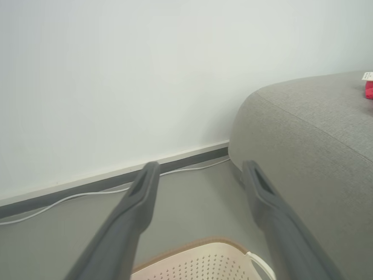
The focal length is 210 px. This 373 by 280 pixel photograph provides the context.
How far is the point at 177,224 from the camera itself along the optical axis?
577mm

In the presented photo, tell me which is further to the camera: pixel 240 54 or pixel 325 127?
pixel 240 54

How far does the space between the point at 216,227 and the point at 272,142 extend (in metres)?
0.279

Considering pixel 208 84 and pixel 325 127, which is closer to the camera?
pixel 325 127

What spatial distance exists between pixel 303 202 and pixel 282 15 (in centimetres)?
51.7

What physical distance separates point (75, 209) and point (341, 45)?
106.2 centimetres

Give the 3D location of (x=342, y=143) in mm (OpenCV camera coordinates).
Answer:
(270, 7, 337)

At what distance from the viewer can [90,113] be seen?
0.541 metres

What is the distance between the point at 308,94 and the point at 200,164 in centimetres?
43.4

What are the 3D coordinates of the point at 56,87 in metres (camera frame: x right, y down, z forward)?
(-0.285, -0.115, 0.474)

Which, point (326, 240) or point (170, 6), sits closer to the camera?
point (326, 240)

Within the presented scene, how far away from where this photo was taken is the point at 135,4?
17.03 inches

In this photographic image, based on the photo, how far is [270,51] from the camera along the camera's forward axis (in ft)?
2.072

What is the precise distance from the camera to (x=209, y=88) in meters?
0.633

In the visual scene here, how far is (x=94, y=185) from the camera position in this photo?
0.673 metres

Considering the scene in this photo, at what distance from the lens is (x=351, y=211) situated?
1.040ft

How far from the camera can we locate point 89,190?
0.669m

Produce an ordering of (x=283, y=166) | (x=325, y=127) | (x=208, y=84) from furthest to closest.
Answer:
(x=208, y=84), (x=283, y=166), (x=325, y=127)

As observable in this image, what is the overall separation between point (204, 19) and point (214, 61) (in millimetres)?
114

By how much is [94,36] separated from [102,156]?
0.330 metres

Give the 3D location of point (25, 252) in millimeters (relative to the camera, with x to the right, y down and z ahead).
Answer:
(-392, 273, 525)

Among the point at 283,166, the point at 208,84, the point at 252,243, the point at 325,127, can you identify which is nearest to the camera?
the point at 325,127

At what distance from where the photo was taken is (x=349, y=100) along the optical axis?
0.416m
